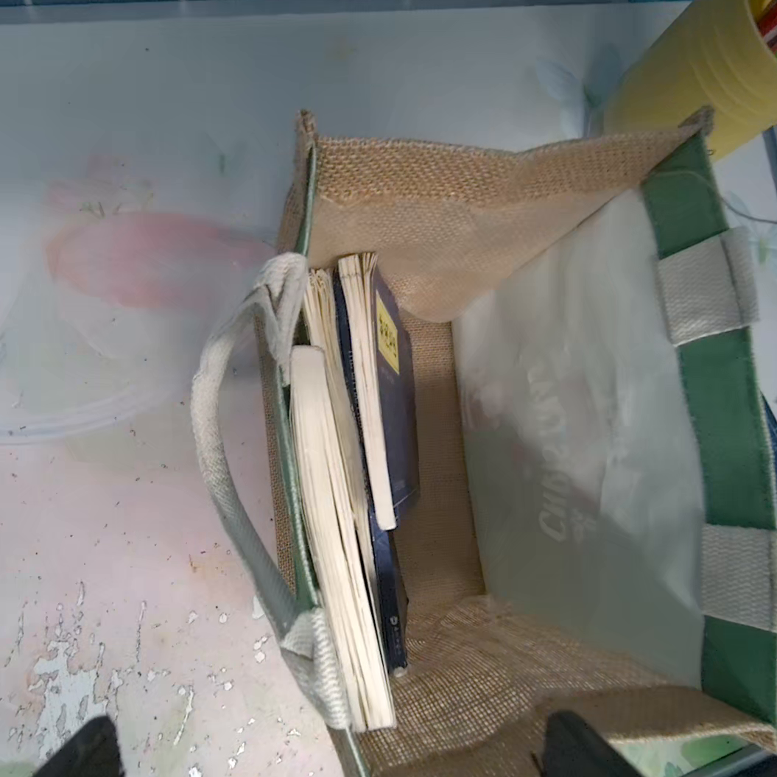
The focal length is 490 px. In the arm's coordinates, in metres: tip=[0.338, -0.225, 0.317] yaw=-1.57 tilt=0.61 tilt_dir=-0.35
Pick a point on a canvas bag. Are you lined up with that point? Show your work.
Canvas bag: at (453, 213)
Spot straight below the gripper: (247, 533)
Gap right in the image ≈ 0.079 m
Gap up in the image ≈ 0.152 m
Image right, in the arm's axes = (cos(yaw), sin(yaw)) = (cos(-1.57), sin(-1.57)) = (0.001, -1.000)
Image up, in the arm's axes = (-sin(yaw), cos(yaw)) = (1.000, 0.001)
Move = gap right × image right + gap up × image up = 0.079 × (0.001, -1.000) + 0.152 × (1.000, 0.001) = (0.152, -0.079) m
Goal = tip + move = (0.338, -0.225) + (0.152, -0.079) = (0.490, -0.304) m
Distance to move = √(0.152² + (-0.079)²) = 0.171 m
Lined up (within 0.02 m)? 0.171 ≥ 0.02, so no
